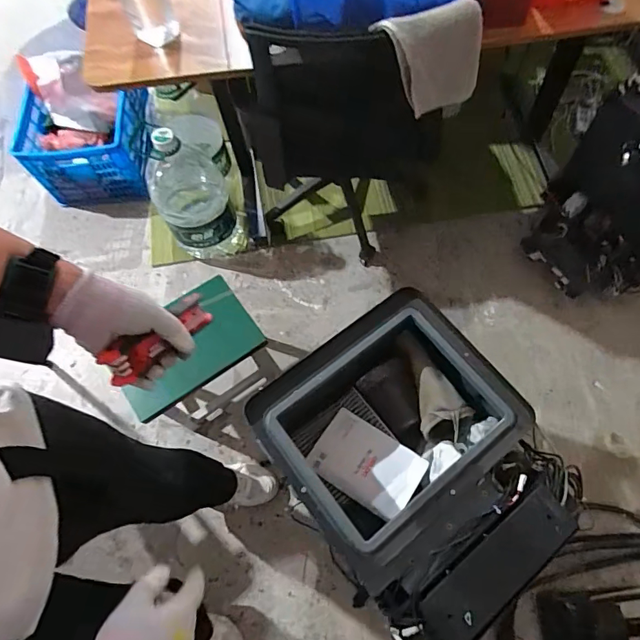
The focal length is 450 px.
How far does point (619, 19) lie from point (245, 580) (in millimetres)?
1657

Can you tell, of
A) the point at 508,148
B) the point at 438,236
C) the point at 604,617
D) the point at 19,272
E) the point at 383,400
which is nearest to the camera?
the point at 19,272

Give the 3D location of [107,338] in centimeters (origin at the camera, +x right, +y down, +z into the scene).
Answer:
(-20.3, 1.7, 46.4)

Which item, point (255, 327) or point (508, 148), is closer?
point (255, 327)

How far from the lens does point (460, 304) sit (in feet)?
4.84

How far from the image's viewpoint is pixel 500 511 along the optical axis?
0.69 meters

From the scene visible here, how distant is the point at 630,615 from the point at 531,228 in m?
1.13

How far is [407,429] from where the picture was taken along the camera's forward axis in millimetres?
914

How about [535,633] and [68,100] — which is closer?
[535,633]

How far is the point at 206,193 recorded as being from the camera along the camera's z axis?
5.062 feet

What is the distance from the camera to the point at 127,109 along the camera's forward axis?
64.15 inches

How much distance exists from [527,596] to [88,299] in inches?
49.34

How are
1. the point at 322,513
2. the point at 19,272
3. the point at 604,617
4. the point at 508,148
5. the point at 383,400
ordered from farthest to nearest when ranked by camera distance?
the point at 508,148 > the point at 604,617 > the point at 383,400 > the point at 322,513 > the point at 19,272

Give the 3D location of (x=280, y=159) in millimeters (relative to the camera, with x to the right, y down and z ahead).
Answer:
(-107, -467, 1333)

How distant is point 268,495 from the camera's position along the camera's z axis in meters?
1.26

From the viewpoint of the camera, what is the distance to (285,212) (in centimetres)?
162.7

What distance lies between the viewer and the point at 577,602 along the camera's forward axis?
108.9 cm

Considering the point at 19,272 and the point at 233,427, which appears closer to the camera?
the point at 19,272

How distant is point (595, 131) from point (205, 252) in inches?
49.67

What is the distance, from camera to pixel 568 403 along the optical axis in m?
1.29

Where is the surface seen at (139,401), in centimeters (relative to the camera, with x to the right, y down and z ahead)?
(-41.7, 19.1, 111.7)

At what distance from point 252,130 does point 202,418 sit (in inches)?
32.82

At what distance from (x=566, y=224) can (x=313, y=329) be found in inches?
34.91
